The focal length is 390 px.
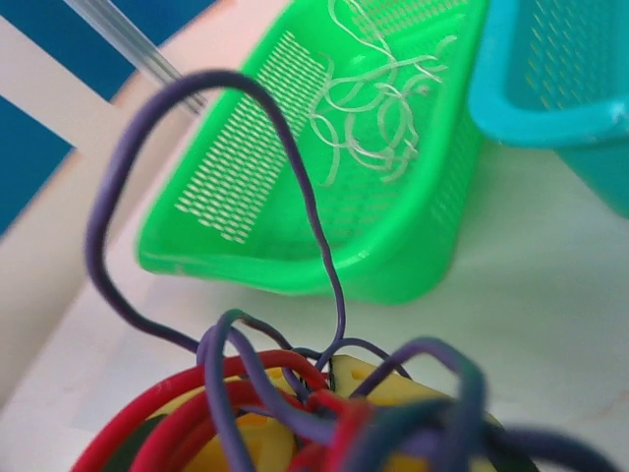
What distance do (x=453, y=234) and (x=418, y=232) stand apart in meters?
0.05

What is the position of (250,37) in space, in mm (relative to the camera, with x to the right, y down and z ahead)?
(-106, -335, 649)

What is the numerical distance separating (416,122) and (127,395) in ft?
1.21

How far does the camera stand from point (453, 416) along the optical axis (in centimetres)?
6.4

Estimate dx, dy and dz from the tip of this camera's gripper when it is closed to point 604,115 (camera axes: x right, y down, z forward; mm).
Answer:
(82, -68, 15)

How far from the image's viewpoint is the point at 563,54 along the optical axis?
0.18 meters

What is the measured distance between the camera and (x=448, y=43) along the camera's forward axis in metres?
0.35

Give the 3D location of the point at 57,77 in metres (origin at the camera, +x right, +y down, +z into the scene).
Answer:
(-0.436, -0.272, 0.654)

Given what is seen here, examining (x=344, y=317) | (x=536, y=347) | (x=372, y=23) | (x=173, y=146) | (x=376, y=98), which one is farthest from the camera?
(x=173, y=146)

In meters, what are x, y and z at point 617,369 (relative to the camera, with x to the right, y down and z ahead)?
(0.127, 0.055, 0.159)

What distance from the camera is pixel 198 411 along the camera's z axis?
0.06 metres

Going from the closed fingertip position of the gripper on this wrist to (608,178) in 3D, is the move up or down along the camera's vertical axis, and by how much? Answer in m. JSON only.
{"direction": "up", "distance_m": 0.057}

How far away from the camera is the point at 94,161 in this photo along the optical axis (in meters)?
0.70

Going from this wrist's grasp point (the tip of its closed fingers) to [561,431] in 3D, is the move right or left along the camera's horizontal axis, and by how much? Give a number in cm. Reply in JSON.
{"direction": "right", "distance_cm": 10.2}

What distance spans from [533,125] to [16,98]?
75.6cm

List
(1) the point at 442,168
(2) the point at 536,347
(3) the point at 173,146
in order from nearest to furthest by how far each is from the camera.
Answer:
1. (1) the point at 442,168
2. (2) the point at 536,347
3. (3) the point at 173,146

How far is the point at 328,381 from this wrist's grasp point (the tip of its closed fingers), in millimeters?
17

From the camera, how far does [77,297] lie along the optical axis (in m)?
0.61

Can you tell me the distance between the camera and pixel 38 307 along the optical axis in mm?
631

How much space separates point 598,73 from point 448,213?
0.11 m

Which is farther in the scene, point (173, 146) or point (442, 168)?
point (173, 146)

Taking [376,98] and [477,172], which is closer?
[477,172]

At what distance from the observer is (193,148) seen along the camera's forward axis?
35.0 cm

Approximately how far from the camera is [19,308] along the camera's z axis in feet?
2.01

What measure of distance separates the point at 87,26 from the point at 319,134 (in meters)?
0.57

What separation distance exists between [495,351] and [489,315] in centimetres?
2.0

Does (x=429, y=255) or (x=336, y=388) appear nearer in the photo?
(x=336, y=388)
